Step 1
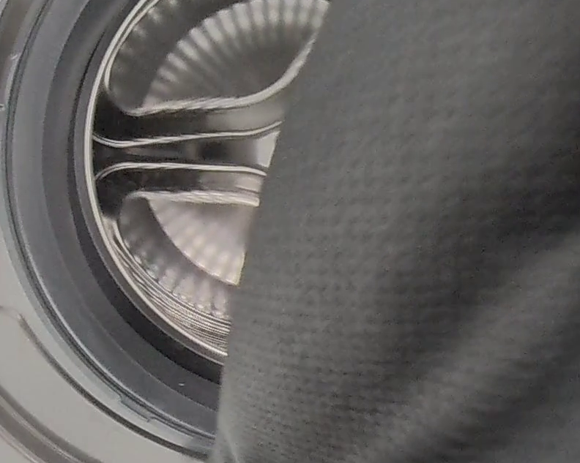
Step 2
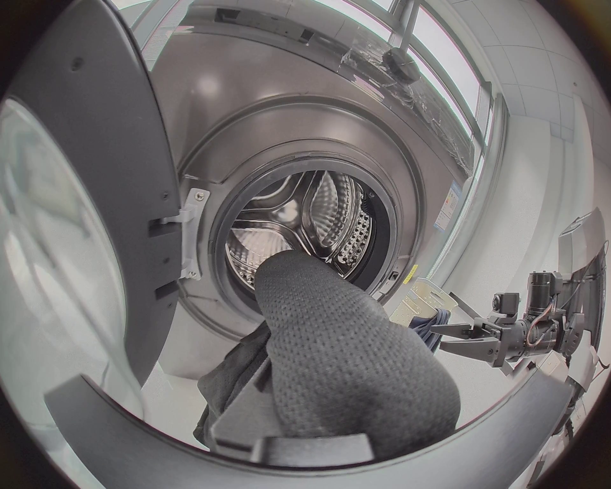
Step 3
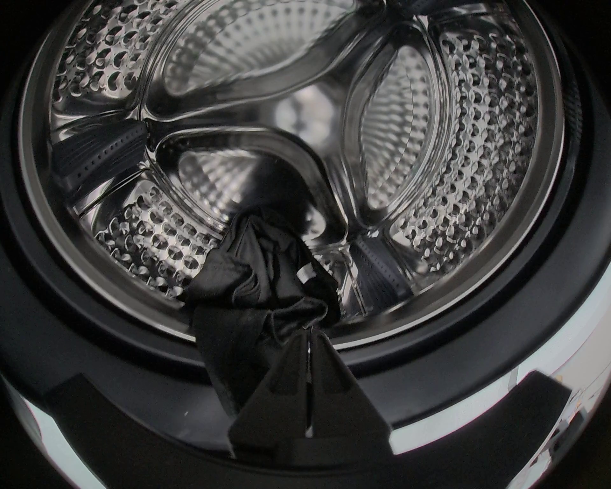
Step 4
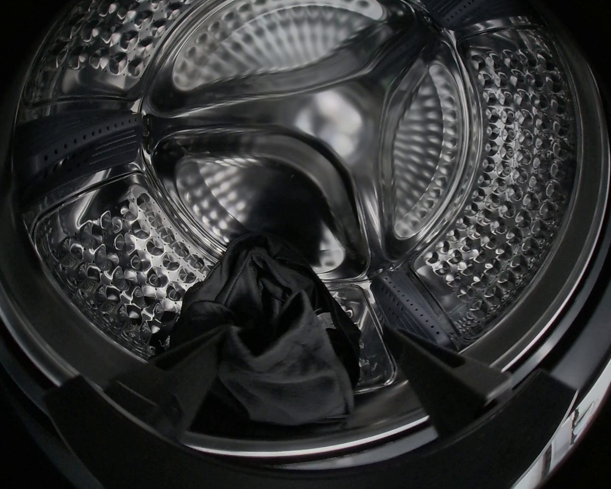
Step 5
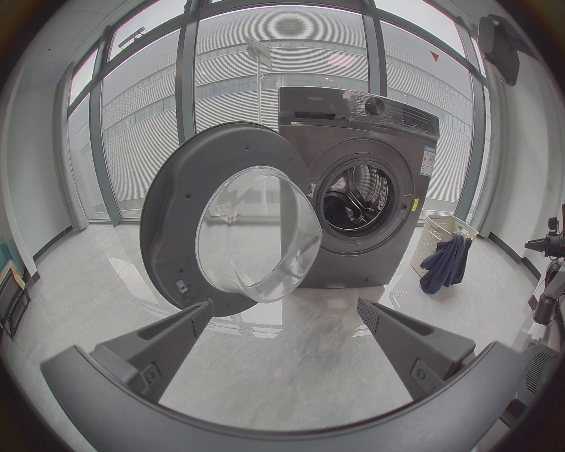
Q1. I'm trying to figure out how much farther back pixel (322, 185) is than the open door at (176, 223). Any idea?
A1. approximately 11.8 inches

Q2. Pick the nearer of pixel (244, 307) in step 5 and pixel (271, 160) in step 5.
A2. pixel (271, 160) in step 5

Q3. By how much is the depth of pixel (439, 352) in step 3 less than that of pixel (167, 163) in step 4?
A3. 2.8 inches

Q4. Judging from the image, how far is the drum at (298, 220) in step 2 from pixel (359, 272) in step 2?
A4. approximately 10.0 inches

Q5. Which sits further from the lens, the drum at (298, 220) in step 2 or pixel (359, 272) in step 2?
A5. the drum at (298, 220) in step 2

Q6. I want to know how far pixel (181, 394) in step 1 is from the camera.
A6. approximately 7.6 inches

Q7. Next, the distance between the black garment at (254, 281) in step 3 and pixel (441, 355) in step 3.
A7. approximately 7.1 inches

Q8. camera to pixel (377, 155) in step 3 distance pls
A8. approximately 9.1 inches

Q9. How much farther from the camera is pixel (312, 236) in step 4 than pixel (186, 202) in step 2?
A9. 2.9 inches

